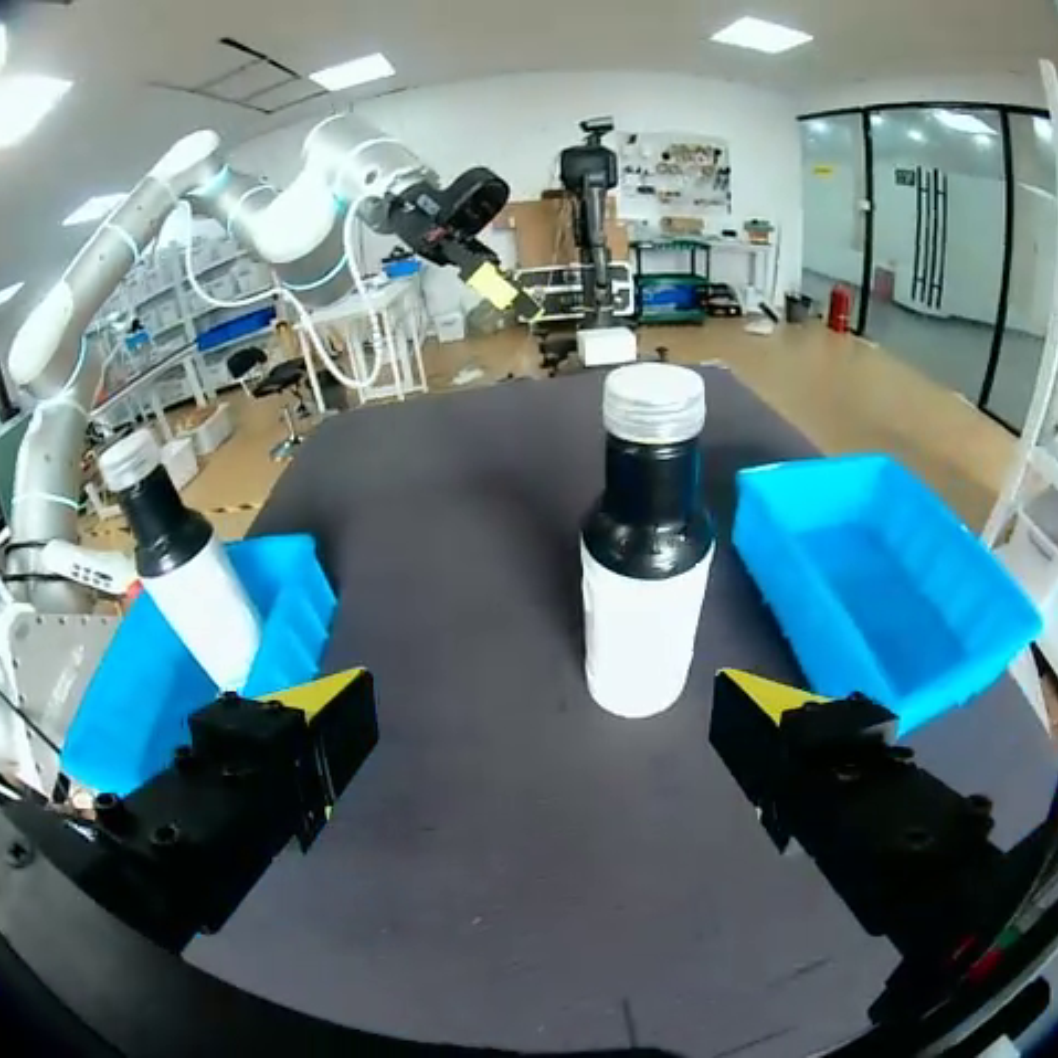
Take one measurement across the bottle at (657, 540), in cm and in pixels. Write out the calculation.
Physical span ≈ 5.9 cm
Opposite edges: (582, 540), (714, 540)
Apparent span = 714 − 582 = 132 px
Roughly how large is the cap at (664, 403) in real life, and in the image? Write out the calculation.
Physical span ≈ 3.9 cm
Opposite edges: (604, 403), (705, 403)
Apparent span = 705 − 604 = 101 px
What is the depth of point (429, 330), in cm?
386.4
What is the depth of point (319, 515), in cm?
46.6
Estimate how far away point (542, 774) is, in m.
0.240
